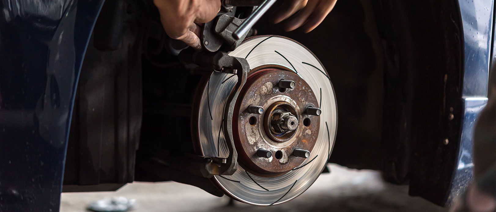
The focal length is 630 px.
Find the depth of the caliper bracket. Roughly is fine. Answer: 970 millimetres.
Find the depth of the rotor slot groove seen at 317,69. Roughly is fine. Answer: 1104 millimetres.
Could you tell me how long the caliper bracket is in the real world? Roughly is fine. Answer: 191 millimetres.
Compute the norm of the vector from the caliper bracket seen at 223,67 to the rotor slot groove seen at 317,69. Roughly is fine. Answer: 208 millimetres.
